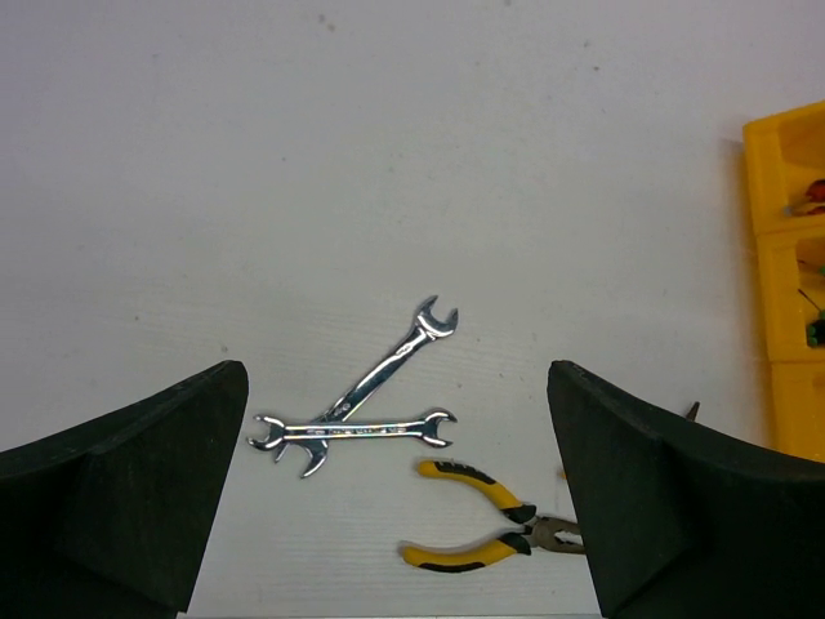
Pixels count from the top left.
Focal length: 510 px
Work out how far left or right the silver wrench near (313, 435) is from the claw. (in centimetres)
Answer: Approximately 6.5 cm left.
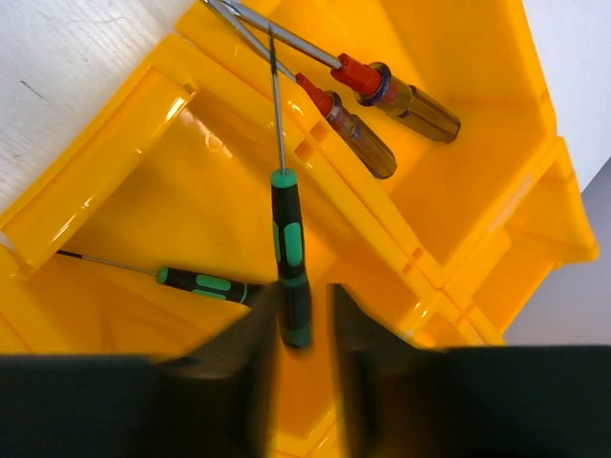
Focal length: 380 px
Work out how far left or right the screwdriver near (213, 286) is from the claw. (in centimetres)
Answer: Approximately 5.2 cm left.
